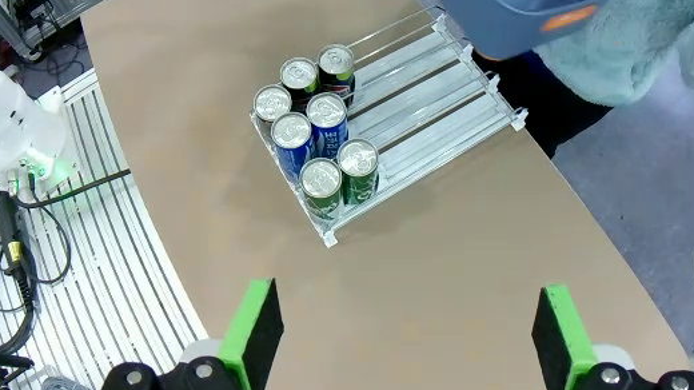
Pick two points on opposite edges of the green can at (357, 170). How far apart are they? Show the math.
Physical size ~ 4.1 cm
Endpoints: (343, 173), (376, 168)
Size in pixels = sqrt((376 - 343)**2 + (173 - 168)**2) = 33 px
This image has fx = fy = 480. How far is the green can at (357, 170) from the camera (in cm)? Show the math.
Depth = focal length * physical size / size in pixels = 480 * 4.1 / 33 = 59.6 cm
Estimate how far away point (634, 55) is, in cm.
65.4
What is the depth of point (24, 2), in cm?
156.1
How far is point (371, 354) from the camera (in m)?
0.631
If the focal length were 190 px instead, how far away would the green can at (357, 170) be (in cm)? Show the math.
Depth = focal length * physical size / size in pixels = 190 * 4.1 / 33 = 23.6 cm
